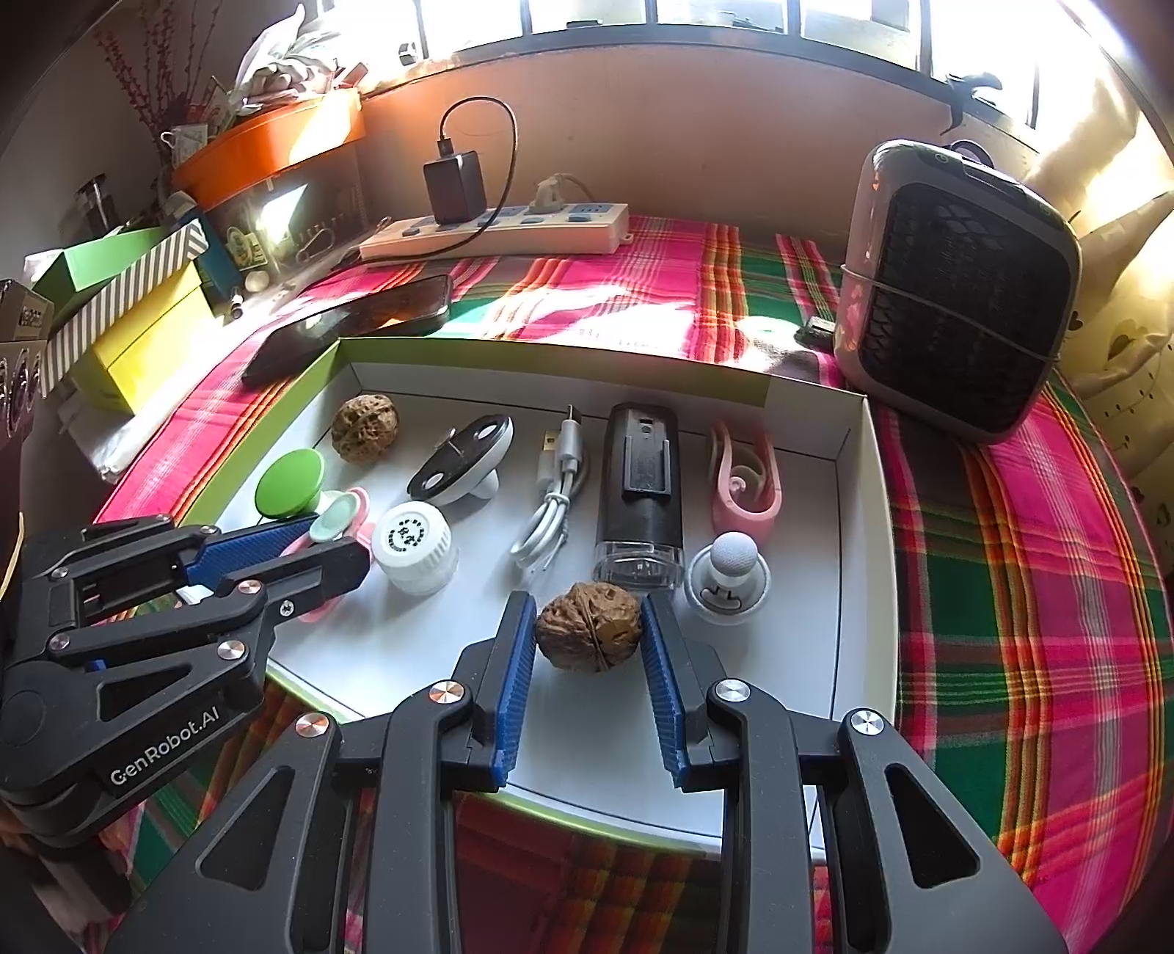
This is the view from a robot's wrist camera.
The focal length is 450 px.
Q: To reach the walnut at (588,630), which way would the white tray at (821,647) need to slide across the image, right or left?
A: left
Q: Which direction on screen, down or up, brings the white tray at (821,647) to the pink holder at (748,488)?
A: up
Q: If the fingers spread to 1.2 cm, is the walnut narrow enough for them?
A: no
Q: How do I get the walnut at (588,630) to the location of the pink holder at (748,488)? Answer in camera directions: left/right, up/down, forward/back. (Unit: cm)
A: 5.3 cm to the right, then 3.4 cm up, then 3.9 cm forward
